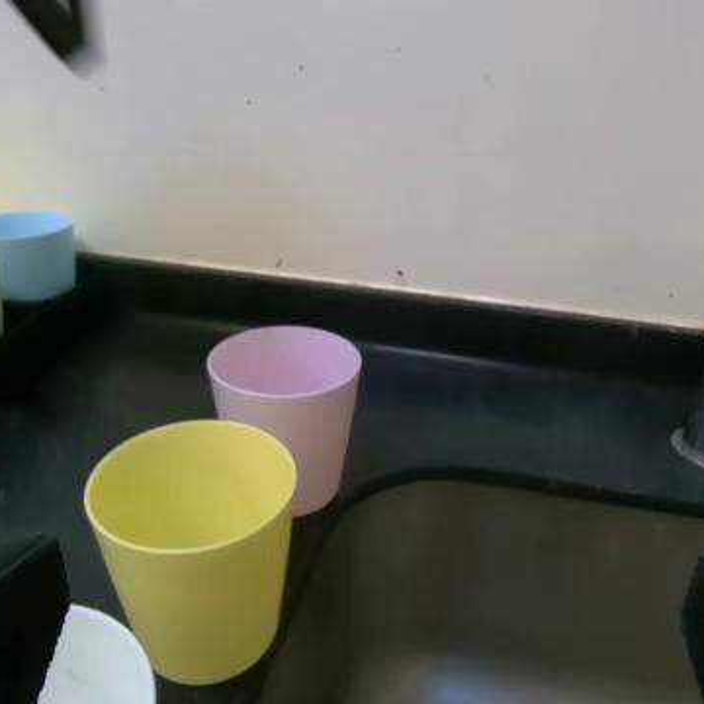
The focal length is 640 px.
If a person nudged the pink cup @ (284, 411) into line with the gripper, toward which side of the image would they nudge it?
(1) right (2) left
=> (1) right
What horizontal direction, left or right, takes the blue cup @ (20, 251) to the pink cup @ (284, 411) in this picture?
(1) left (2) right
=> (2) right
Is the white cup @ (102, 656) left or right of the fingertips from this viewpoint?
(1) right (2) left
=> (2) left
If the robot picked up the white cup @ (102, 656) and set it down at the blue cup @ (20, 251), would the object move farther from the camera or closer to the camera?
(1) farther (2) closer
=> (1) farther
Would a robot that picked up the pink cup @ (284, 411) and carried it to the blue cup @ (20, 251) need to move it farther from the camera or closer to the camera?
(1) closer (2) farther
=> (2) farther
